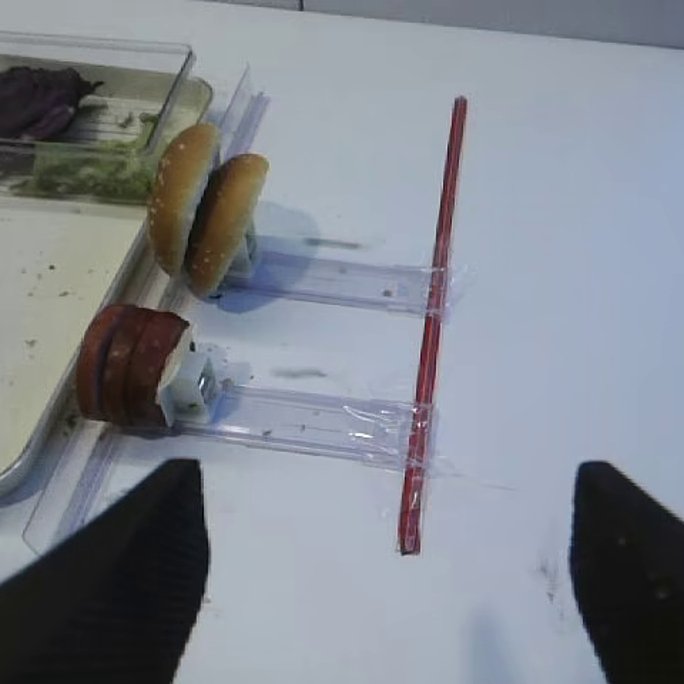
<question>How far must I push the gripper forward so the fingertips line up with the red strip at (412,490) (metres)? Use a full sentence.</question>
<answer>The gripper's remaining advance to be level with the red strip at (412,490) is 0.212m.</answer>
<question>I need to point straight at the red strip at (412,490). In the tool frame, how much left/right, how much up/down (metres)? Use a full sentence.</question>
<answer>In the tool frame, pointing the fingers straight at the red strip at (412,490) calls for a shift of 0.013m to the right and 0.146m down.</answer>
